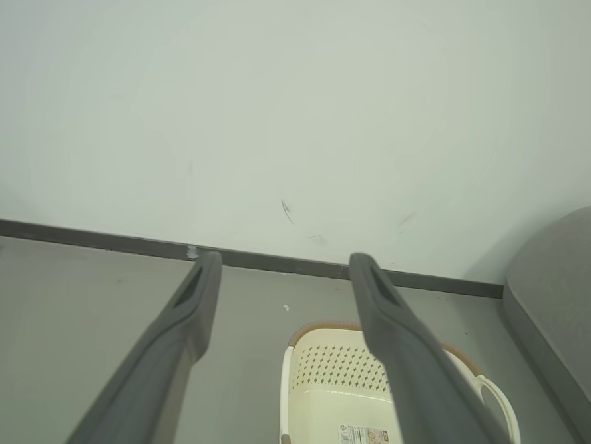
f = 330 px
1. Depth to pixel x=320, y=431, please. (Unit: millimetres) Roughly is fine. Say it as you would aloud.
four hundred ninety-two millimetres
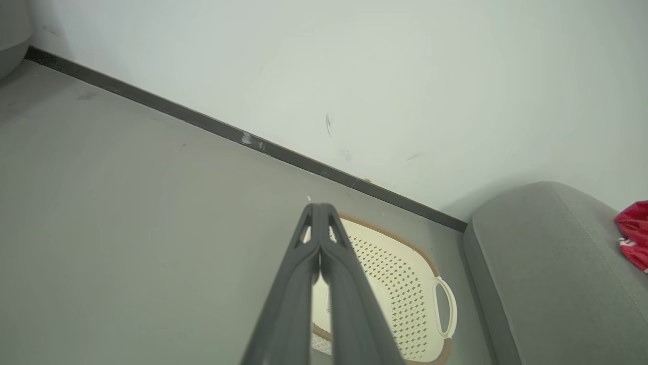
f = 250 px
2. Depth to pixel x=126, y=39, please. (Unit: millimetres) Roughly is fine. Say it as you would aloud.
five hundred sixty-nine millimetres
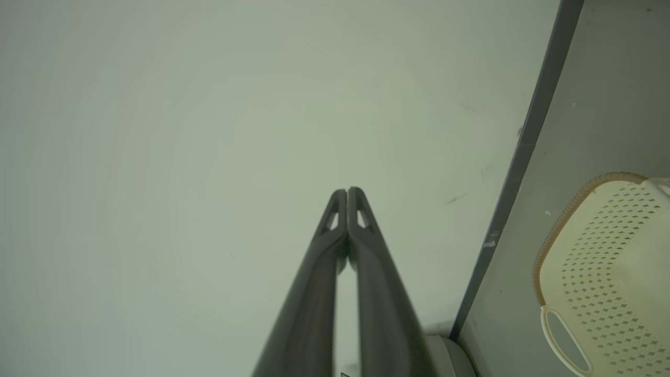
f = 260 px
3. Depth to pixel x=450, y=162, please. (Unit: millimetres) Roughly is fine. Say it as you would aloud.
six hundred sixteen millimetres
